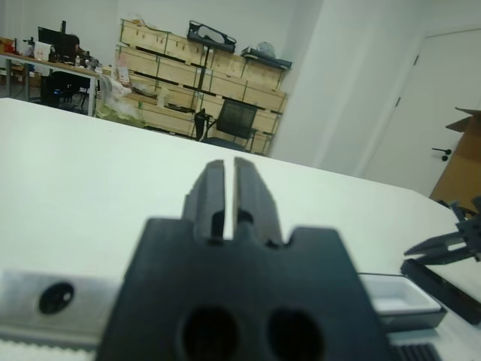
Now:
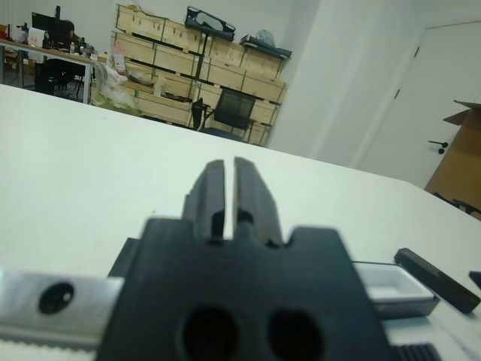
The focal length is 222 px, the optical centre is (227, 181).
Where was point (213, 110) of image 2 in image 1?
[215, 120]
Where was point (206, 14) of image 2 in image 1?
[207, 28]
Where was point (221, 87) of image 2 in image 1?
[223, 98]
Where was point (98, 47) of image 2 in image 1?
[103, 60]
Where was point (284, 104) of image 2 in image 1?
[285, 114]
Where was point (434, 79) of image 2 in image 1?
[435, 87]
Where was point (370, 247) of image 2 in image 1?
[375, 256]
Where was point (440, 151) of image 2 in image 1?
[443, 158]
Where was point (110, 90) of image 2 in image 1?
[115, 102]
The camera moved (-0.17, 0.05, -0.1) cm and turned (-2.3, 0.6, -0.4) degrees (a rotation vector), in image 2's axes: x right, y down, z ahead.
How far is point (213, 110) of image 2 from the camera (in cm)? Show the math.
In image 1: (215, 120)
Lens distortion: small
Without the rotation = (215, 120) rotated by (2.3, -0.6, 0.4) degrees = (213, 110)
Disparity in x = 213 - 213 = 0 px, too small to triangulate
Depth ~ 247.9 cm
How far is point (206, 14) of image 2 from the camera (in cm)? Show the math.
In image 1: (207, 28)
Lens distortion: small
Without the rotation = (207, 28) rotated by (2.3, -0.6, 0.4) degrees = (205, 14)
Disparity in x = 205 - 206 = -1 px, too small to triangulate
Depth ~ 253.2 cm
